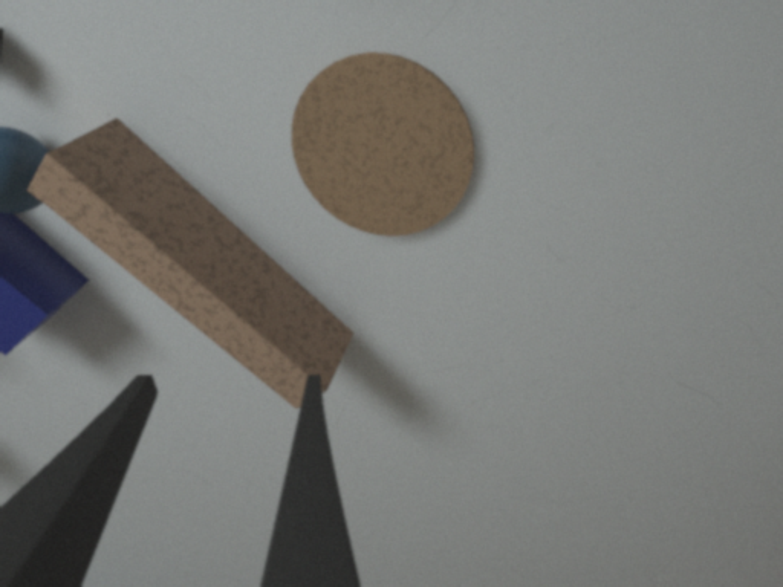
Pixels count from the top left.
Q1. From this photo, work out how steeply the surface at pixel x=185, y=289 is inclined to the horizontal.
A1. 0 deg

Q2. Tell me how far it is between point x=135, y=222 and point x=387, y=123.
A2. 14.7 centimeters

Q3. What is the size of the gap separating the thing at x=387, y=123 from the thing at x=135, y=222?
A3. 5.9 centimeters

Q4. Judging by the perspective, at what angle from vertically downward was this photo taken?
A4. 39 deg

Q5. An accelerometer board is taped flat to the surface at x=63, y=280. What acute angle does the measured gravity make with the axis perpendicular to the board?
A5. 90 deg

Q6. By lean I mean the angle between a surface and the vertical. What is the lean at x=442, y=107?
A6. 90 deg

